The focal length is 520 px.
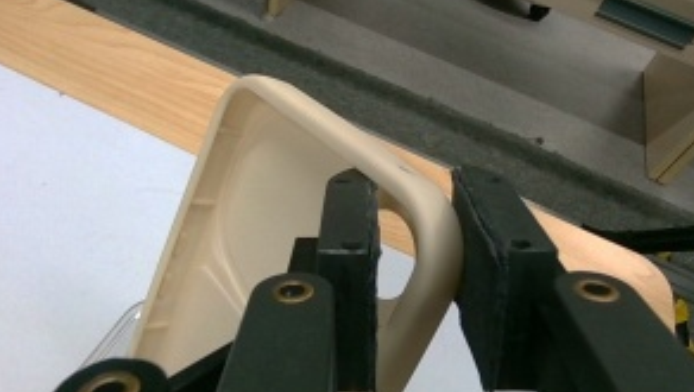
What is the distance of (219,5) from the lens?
4.891 feet

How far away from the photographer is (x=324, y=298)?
0.070 meters

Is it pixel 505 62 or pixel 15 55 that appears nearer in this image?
pixel 15 55

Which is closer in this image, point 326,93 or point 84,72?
point 84,72

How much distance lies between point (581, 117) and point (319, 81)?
0.781 m

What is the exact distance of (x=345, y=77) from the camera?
1403 millimetres

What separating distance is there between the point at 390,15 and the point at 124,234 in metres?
1.527

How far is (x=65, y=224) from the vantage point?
25.8 cm

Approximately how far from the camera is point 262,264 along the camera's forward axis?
0.533ft

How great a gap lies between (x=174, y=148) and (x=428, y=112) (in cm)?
113.9

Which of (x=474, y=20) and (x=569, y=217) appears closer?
(x=569, y=217)

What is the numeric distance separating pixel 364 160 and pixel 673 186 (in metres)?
1.555

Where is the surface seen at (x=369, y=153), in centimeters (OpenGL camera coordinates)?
(0.5, 0.9, -11.0)

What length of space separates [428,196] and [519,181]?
4.117 feet

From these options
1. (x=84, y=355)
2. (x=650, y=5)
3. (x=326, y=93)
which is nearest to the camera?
(x=84, y=355)

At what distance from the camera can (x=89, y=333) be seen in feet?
0.747

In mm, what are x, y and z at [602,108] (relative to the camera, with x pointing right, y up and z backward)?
(791, 272, -1552)

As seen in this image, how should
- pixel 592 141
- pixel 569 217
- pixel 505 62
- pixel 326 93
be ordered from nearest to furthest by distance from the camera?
pixel 569 217 → pixel 326 93 → pixel 592 141 → pixel 505 62

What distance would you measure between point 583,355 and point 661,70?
184.3 cm

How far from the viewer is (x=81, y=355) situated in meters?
0.222

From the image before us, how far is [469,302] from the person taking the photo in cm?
8.7

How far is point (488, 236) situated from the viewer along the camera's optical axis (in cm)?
8.0

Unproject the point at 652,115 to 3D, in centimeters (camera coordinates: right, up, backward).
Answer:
(91.6, 24.2, -149.6)
